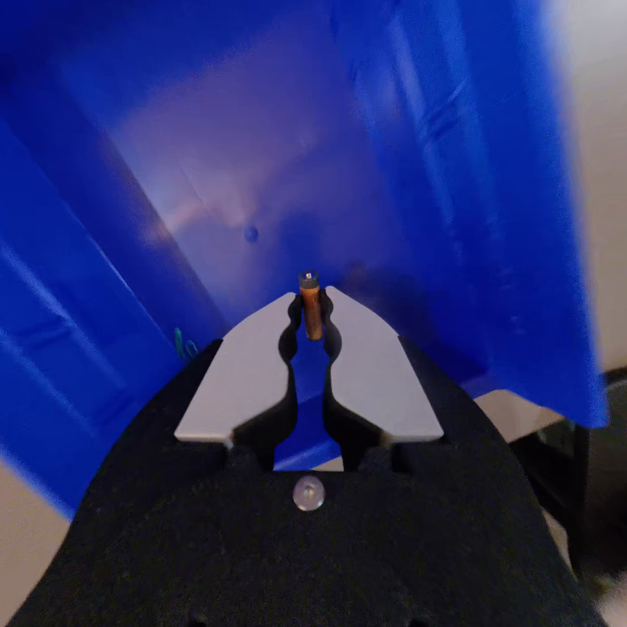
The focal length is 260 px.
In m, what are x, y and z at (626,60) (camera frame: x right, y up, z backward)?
(0.183, 0.148, -0.154)

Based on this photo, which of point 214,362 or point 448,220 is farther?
point 448,220

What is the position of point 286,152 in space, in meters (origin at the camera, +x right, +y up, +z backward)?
(-0.016, 0.096, -0.158)

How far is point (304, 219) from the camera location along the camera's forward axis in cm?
17.0

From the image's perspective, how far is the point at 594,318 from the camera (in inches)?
8.11

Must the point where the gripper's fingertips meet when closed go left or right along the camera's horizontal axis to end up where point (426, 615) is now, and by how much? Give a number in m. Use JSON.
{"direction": "right", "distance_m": 0.017}

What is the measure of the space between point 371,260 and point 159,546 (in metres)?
0.169

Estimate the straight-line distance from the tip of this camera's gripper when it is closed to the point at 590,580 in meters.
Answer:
0.405

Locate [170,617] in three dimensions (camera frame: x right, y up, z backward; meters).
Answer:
(-0.020, -0.043, -0.037)

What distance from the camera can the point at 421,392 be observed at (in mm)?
75

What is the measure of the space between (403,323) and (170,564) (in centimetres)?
18.1

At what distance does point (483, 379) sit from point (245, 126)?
0.673 ft

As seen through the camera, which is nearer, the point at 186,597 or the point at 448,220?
the point at 186,597

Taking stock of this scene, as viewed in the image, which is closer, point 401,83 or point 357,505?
point 357,505

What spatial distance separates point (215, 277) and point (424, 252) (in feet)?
0.448

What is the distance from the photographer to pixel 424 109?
0.355 feet

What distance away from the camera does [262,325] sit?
10.2cm

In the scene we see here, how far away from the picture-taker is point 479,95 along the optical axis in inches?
3.36

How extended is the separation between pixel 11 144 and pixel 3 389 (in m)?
0.136

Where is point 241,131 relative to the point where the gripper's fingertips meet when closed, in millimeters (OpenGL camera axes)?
(-40, 97, -9)

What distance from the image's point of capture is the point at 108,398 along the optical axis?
0.448 ft

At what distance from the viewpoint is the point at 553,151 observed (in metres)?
0.075

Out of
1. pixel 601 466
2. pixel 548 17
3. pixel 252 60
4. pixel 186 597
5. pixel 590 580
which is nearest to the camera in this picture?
pixel 186 597

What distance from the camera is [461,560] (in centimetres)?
4.2

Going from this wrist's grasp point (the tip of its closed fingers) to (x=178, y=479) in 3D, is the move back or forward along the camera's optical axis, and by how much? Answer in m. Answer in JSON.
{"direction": "back", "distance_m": 0.089}

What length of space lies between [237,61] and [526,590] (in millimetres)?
219

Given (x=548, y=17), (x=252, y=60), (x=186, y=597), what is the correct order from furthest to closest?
1. (x=252, y=60)
2. (x=548, y=17)
3. (x=186, y=597)
